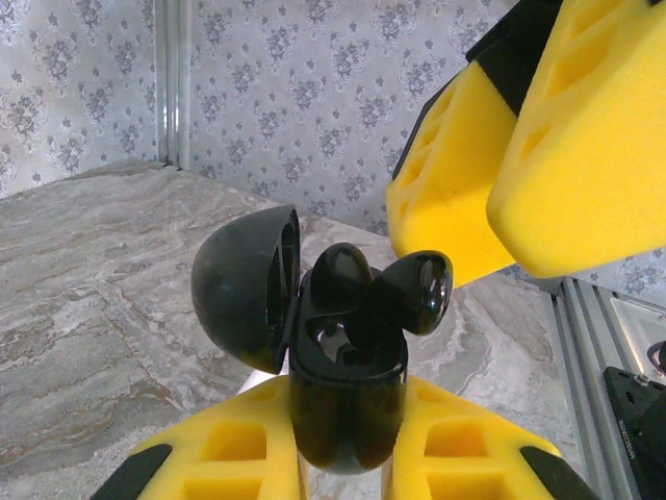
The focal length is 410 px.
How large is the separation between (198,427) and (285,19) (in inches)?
26.41

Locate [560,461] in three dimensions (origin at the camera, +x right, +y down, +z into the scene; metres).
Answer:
(0.034, 0.032, 0.061)

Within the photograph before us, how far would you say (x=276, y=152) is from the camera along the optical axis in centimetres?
72.4

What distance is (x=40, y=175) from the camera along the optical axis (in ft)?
1.843

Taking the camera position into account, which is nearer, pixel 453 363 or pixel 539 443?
pixel 539 443

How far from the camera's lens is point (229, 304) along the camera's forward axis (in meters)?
0.077

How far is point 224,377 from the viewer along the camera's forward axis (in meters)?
0.350

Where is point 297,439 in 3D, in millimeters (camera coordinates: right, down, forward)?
(-6, 34, 74)

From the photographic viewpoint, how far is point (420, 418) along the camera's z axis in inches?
2.86

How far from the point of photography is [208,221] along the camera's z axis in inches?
22.50

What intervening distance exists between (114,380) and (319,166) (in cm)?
48.0

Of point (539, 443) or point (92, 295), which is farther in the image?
point (92, 295)

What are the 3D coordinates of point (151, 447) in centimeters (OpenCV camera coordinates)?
(-2.9, 3.2, 6.5)

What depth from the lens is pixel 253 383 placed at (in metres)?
0.345

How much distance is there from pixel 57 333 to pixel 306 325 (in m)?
0.366

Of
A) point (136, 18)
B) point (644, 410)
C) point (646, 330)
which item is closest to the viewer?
point (644, 410)

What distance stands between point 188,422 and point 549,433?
393 millimetres

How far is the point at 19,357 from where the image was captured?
1.070 feet

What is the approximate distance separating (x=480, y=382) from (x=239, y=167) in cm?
56.1

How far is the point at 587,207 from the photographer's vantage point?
5.3cm

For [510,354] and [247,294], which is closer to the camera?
[247,294]

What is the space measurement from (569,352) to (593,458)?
0.493 feet

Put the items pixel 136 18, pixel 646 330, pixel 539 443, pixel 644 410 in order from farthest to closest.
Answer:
pixel 136 18, pixel 646 330, pixel 644 410, pixel 539 443
